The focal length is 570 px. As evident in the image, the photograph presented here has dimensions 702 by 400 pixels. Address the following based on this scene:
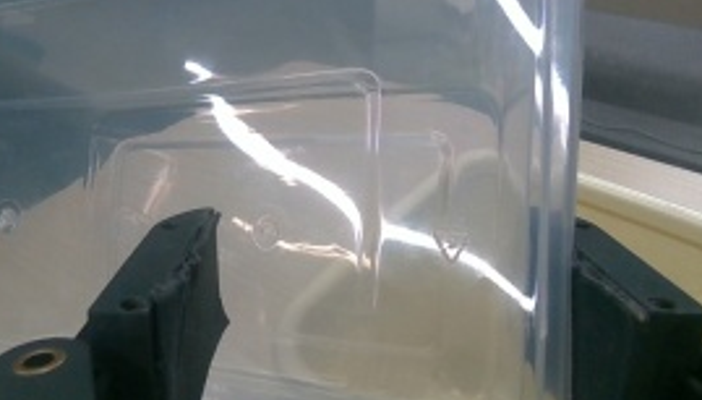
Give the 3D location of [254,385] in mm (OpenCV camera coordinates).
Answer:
(-28, 54, 162)

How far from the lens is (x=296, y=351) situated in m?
0.164

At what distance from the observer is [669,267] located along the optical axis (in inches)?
10.05

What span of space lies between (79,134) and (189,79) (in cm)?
4.1

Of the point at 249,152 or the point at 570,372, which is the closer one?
the point at 570,372

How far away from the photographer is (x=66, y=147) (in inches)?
6.92

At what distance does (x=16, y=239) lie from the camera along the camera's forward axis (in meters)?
0.173

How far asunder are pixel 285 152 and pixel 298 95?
0.017m

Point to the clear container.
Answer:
[220,155]

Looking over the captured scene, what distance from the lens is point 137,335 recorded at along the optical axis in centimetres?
6.5

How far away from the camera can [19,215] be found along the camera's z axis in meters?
0.174

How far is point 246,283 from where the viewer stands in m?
0.172

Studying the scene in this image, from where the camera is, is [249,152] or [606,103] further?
[606,103]

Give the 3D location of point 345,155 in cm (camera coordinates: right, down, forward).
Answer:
(-0.2, -1.3, 16.7)

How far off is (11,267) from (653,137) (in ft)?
6.014

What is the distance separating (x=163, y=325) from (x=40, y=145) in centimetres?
13.6

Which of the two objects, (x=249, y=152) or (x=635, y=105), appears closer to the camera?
(x=249, y=152)

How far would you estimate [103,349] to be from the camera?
65mm
